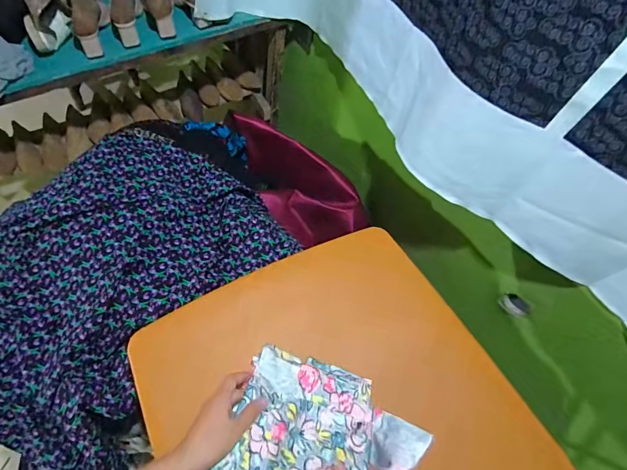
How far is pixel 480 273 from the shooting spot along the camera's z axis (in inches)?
40.95

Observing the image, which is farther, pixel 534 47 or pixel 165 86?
pixel 165 86

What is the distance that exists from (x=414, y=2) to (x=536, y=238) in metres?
0.524

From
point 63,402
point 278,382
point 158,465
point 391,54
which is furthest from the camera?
point 391,54

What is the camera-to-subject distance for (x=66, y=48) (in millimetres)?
947

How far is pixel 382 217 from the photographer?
131.9 cm

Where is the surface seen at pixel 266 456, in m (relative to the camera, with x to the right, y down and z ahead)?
(-0.057, 0.256, 0.425)

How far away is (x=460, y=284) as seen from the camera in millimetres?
1103

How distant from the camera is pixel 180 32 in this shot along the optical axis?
3.438ft

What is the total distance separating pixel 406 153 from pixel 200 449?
2.395ft

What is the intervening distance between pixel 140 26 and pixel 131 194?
62.7 centimetres

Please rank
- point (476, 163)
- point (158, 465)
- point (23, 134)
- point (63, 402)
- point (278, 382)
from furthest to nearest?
point (23, 134) > point (476, 163) > point (63, 402) > point (278, 382) > point (158, 465)

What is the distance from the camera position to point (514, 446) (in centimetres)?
61.9

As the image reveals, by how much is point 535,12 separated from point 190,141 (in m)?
0.723

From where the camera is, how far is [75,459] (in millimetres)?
571

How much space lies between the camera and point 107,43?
0.951 metres

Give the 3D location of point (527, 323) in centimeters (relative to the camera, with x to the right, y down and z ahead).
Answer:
(49.2, 20.8, 94.3)

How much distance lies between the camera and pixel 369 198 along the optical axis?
133.9 centimetres

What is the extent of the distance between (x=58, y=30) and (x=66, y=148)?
0.464m

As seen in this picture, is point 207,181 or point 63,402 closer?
point 63,402

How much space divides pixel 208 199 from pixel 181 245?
5.41 inches

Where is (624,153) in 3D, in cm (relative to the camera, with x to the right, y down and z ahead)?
(44.0, -11.8, 59.7)

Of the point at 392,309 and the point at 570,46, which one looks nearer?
the point at 570,46
